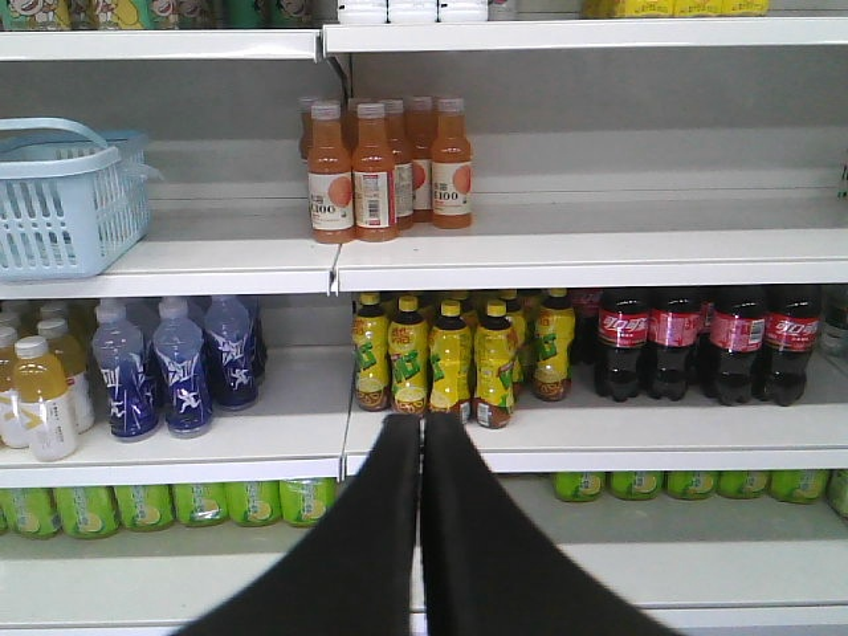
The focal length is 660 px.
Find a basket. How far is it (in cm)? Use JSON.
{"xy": [74, 208], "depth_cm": 79.9}
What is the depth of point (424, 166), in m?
1.044
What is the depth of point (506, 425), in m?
1.043
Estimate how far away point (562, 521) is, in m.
1.204
